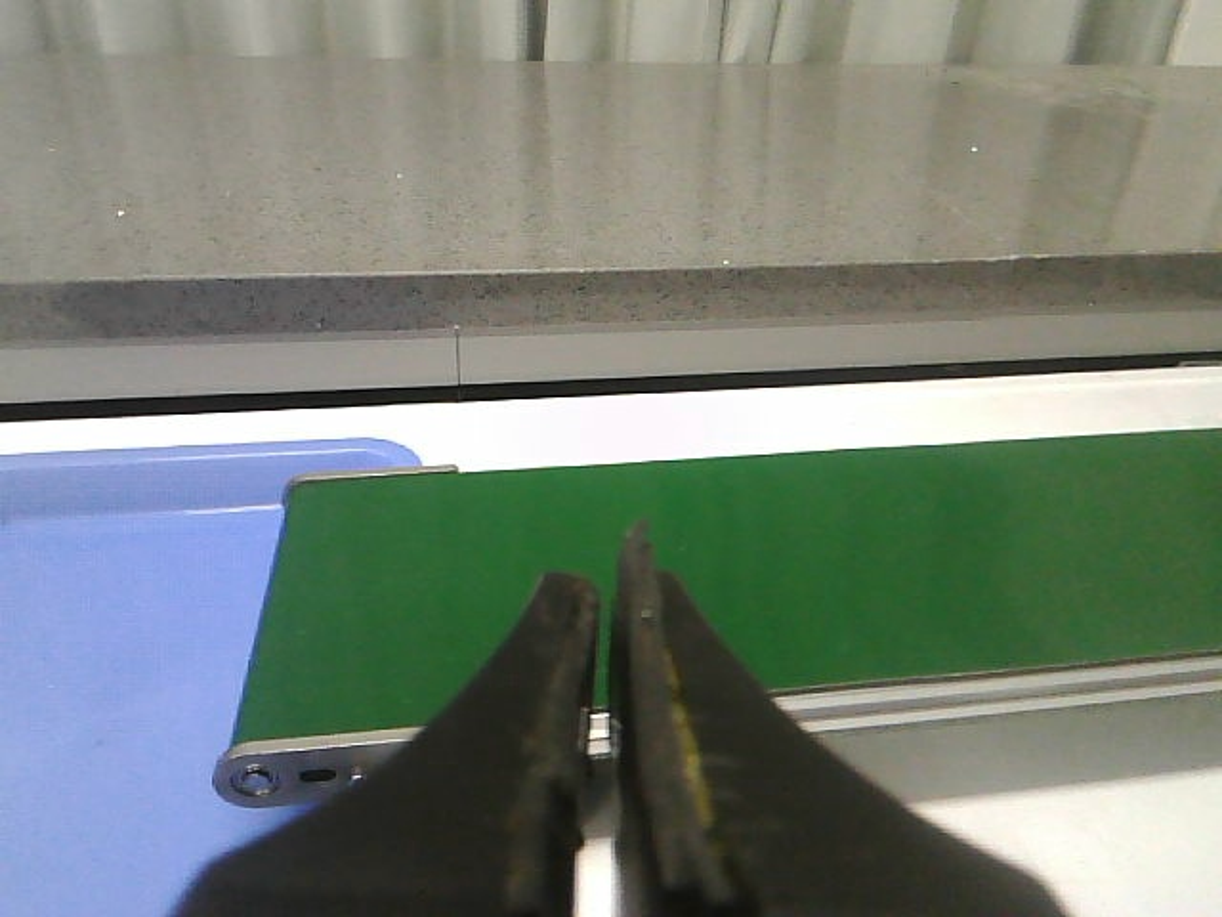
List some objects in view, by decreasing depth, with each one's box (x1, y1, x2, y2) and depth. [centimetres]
blue plastic tray: [0, 439, 420, 917], 47.1 cm
green conveyor belt: [235, 430, 1222, 741], 37.9 cm

